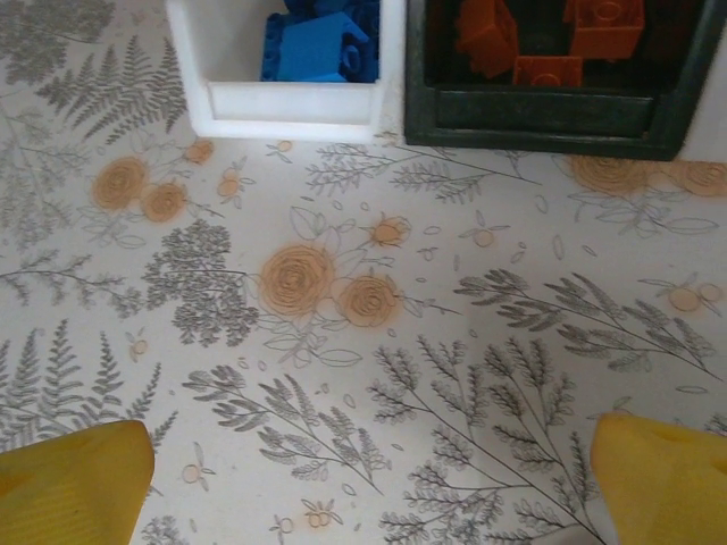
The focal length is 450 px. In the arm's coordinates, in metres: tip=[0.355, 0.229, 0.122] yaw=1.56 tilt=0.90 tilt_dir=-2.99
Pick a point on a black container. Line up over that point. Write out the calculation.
Black container: pixel (632, 108)
Going straight down, the gripper lands at: (421, 461)
Gap right in the image: about 0.103 m
Gap up in the image: about 0.132 m
Image right, in the arm's axes = (cos(yaw), sin(yaw)) = (cos(1.56), sin(1.56)) = (0.011, 1.000)
Image up, in the arm's axes = (-sin(yaw), cos(yaw)) = (-1.000, 0.011)
Move = gap right * image right + gap up * image up = 0.103 * (0.011, 1.000) + 0.132 * (-1.000, 0.011) = (-0.131, 0.104) m
Target = tip + move = (0.355, 0.229) + (-0.131, 0.104) = (0.224, 0.333) m
Distance to move = sqrt((-0.131)^2 + 0.104^2) = 0.167 m
Lined up to begin with (within 0.02 m)? 0.167 >= 0.02, so no
